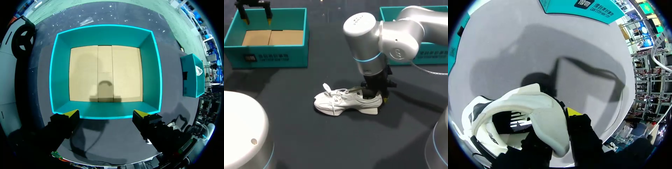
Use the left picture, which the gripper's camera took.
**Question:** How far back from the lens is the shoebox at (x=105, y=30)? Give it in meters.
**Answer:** 0.214 m

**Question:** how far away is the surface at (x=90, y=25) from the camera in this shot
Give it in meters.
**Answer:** 0.322 m

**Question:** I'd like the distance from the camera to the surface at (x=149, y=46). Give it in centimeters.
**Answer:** 23.7 cm

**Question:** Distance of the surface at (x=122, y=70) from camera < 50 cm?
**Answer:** Yes

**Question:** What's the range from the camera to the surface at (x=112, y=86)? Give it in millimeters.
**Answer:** 325 mm

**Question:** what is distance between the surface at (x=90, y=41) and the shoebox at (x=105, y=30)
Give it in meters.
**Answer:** 0.098 m

